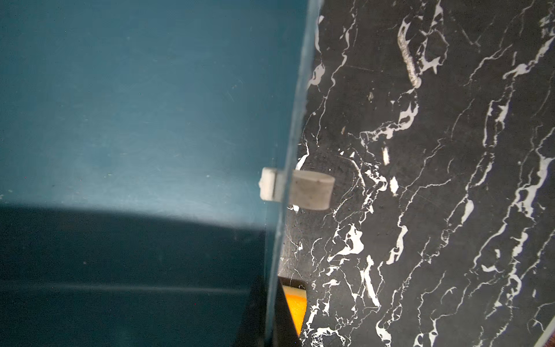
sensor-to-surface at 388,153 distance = 22.3 centimeters
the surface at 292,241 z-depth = 26.1 centimeters
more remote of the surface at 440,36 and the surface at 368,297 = The surface at 368,297
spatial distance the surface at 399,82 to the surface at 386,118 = 3.6 centimeters
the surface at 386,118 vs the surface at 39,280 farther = The surface at 386,118
